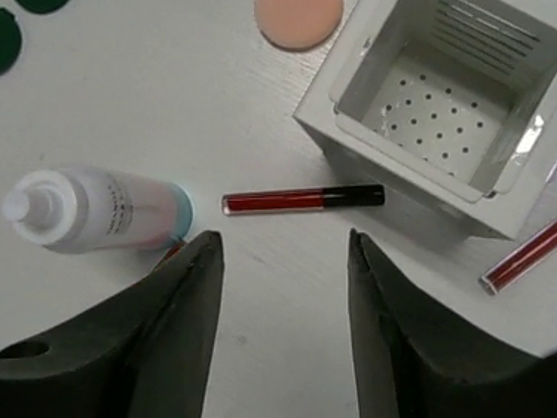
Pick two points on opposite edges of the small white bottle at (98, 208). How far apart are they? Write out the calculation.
Physical size ≈ 3.8 cm
Edge pixels: (98, 168), (98, 249)
Size in pixels = 249 - 168 = 81 px
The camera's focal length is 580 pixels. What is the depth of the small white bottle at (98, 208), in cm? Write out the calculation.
Distance = focal length · physical size / size in pixels = 580 · 3.8 / 81 = 27.2 cm
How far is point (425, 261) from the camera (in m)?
0.366
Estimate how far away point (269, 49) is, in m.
0.391
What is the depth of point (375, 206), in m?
0.373
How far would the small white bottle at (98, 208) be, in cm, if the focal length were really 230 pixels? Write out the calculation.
Distance = focal length · physical size / size in pixels = 230 · 3.8 / 81 = 10.8 cm
